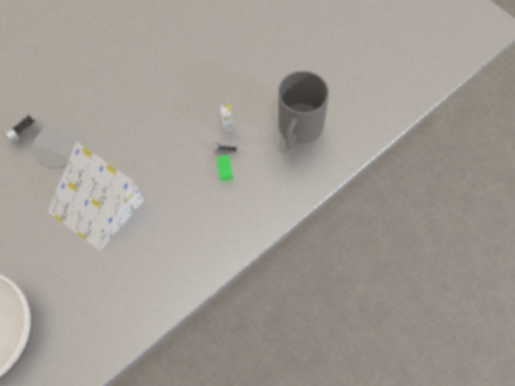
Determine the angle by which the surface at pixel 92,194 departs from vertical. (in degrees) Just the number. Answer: 53
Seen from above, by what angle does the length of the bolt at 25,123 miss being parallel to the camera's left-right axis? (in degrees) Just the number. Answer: 46
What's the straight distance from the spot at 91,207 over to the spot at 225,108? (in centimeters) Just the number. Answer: 28.7
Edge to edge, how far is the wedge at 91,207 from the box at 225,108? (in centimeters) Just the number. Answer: 19.3
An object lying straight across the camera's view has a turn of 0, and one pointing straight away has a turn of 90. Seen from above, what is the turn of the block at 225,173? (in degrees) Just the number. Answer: 80
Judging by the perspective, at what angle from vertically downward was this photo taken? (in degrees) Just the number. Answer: 23
